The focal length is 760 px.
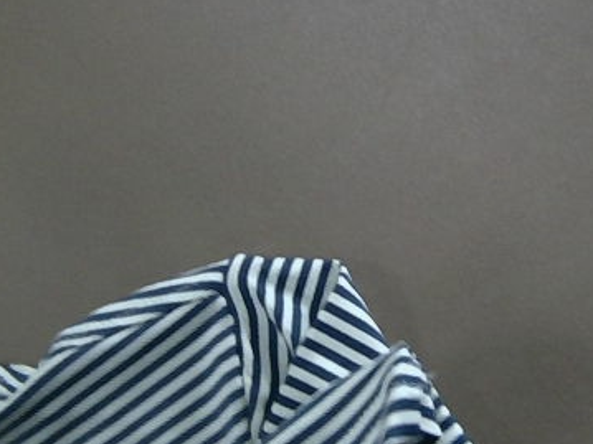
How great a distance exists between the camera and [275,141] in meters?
0.27

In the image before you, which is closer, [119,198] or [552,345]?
[552,345]

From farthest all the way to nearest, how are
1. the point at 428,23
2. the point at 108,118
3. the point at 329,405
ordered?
the point at 108,118 > the point at 428,23 > the point at 329,405

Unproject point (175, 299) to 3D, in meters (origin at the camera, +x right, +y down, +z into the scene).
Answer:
(-0.039, 0.025, 0.253)

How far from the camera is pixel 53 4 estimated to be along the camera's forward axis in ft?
1.02

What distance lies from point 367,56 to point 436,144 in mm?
41

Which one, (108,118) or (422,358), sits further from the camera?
(108,118)

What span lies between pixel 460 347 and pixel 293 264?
2.35 inches

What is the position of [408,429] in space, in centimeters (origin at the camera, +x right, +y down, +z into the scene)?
(3.2, 5.9, 21.3)

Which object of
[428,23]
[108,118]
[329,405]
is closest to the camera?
[329,405]

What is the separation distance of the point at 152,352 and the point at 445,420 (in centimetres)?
9.7

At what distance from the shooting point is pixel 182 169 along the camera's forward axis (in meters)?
0.28

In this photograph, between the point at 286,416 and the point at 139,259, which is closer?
the point at 286,416

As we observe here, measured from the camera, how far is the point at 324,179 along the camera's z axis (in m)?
0.26

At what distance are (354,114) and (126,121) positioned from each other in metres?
0.09

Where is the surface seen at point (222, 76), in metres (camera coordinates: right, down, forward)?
(-0.027, -0.053, 0.282)

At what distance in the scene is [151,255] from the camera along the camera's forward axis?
27.4 centimetres

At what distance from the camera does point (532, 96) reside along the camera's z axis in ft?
0.81

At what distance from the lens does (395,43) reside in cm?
26.4

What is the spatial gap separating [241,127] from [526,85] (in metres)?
0.10

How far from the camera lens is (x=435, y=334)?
0.785 feet

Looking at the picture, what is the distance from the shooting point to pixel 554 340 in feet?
0.75
